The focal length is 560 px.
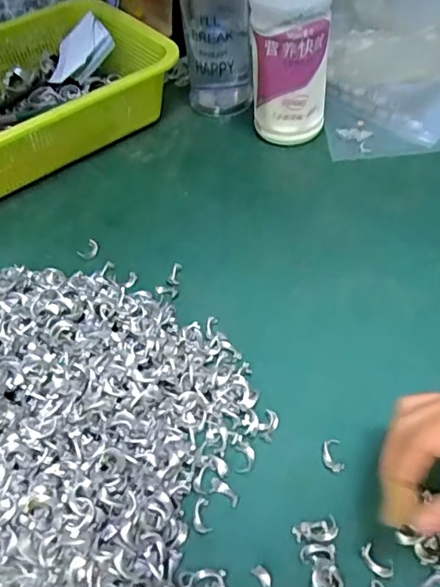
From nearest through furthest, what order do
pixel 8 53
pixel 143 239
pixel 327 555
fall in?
1. pixel 327 555
2. pixel 143 239
3. pixel 8 53

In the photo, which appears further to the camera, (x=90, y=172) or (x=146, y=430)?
(x=90, y=172)

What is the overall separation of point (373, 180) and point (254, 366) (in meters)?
0.22

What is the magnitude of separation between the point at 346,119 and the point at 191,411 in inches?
13.87

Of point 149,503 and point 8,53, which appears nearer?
point 149,503

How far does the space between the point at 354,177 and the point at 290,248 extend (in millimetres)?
106

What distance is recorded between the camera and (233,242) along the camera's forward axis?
454mm

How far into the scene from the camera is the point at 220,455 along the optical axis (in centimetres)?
33.4

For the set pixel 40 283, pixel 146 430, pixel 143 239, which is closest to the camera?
pixel 146 430

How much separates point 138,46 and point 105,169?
0.13m

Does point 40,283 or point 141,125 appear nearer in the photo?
point 40,283

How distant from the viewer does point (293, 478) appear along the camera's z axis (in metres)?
0.32

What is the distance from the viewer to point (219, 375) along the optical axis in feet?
1.20

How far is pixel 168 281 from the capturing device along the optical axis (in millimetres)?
428

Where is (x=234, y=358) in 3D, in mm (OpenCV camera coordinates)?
(10, 44, 377)

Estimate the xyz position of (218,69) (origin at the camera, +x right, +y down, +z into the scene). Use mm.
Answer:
(-1, -218, 541)

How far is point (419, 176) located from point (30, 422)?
1.231ft

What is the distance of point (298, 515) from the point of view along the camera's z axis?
308 millimetres

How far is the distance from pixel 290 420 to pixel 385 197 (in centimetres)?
22.7

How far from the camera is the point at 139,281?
433 millimetres

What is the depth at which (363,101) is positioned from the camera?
55.9 cm

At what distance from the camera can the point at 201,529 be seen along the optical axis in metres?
0.31

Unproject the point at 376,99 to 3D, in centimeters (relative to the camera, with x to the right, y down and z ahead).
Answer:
(15.5, -19.2, 54.6)
